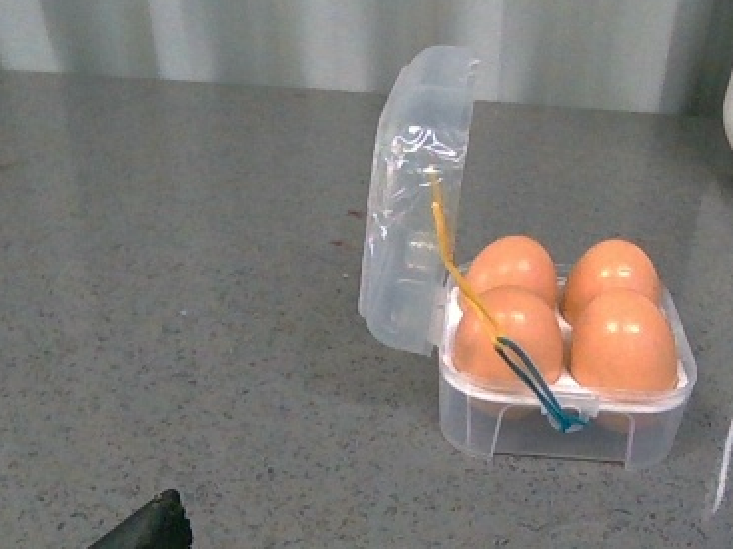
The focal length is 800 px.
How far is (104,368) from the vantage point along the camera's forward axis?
0.363 metres

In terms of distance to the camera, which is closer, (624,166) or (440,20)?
(624,166)

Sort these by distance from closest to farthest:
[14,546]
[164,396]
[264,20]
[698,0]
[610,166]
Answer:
[14,546], [164,396], [610,166], [698,0], [264,20]

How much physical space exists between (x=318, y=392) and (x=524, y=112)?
47.0cm

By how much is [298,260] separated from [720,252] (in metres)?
0.253

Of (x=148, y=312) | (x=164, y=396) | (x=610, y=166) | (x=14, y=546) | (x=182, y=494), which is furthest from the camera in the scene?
(x=610, y=166)

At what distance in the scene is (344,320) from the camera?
15.71 inches

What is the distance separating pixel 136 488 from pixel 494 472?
5.22 inches

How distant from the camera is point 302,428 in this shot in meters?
0.323

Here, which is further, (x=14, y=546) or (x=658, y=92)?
(x=658, y=92)

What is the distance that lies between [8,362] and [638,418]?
0.897ft

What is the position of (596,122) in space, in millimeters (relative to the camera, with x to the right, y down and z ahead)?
(207, -136, 717)

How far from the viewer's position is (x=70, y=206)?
528mm

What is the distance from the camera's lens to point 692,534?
267 mm

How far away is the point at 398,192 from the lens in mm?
281

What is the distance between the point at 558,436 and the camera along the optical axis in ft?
0.964

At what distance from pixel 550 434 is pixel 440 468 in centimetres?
4.4

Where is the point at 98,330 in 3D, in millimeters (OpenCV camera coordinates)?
(-127, 28, 393)

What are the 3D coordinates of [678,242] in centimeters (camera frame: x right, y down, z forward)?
(19.4, -2.0, 48.5)

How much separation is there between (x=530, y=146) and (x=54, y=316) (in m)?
0.398

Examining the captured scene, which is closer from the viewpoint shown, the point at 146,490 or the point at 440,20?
the point at 146,490

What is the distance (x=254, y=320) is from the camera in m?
0.400

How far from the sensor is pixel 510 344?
0.283 metres
